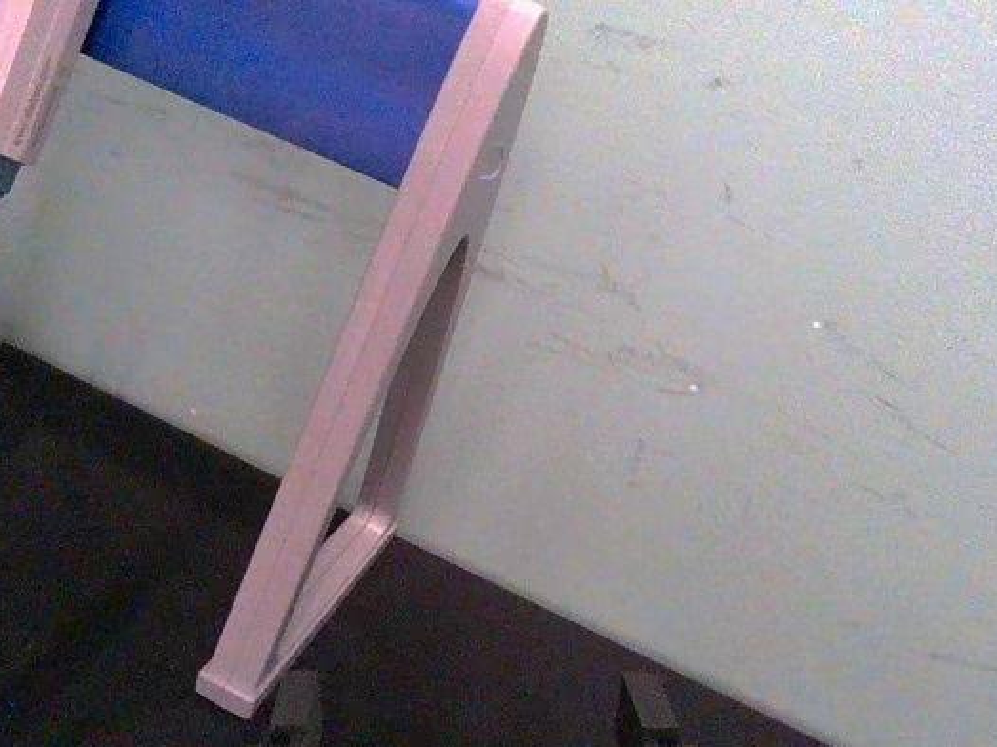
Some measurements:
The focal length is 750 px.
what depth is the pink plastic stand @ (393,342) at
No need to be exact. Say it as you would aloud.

two hundred sixty-two millimetres

